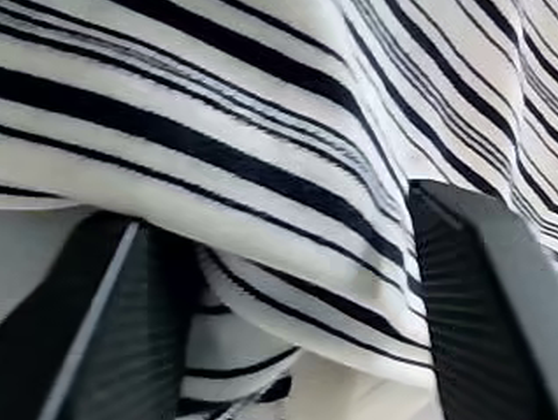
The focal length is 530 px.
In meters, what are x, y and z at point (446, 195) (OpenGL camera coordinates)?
(0.025, 0.002, -0.077)

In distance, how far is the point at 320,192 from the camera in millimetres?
80

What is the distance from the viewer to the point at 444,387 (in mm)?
75

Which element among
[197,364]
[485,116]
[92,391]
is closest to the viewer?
[92,391]

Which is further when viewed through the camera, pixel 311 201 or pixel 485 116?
pixel 485 116

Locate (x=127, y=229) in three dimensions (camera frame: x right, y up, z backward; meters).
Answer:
(-0.020, -0.002, -0.072)

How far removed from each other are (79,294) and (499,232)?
2.09 inches

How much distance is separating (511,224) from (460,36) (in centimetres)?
6.9

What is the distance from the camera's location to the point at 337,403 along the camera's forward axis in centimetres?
11.7

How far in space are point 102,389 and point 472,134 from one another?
105mm

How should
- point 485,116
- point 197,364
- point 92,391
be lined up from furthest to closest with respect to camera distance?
point 485,116 → point 197,364 → point 92,391

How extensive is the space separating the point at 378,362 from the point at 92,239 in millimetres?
50

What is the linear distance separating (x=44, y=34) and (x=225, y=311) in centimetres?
4.8

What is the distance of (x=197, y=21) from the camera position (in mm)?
73

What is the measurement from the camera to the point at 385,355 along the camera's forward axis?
91mm

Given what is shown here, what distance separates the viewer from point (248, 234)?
7.5cm

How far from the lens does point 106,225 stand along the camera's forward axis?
0.242 ft

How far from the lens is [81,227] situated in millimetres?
75

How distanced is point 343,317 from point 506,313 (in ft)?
0.098

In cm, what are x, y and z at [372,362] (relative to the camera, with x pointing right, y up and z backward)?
(1.6, -2.5, -9.1)

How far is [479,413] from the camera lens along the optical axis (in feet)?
0.222

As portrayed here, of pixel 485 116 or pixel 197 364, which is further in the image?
pixel 485 116
